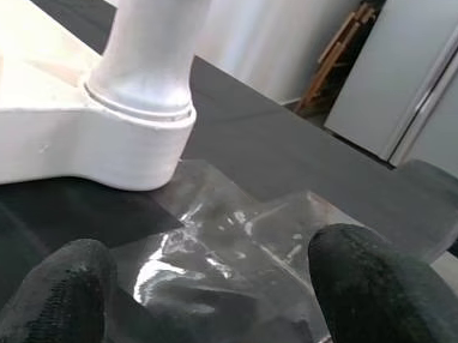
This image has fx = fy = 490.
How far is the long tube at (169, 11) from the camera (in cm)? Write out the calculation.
Actual span ~ 3.5 cm
Opposite edges: (119, 0), (204, 19)
Span in pixels = sqrt((204 - 119)**2 + (19 - 0)**2) = 87 px
Distance from the camera = focal length * actual span / span in pixels = 490 * 3.5 / 87 = 19.7 cm
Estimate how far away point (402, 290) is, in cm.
7.1
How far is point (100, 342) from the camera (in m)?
0.090
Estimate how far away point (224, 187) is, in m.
0.271
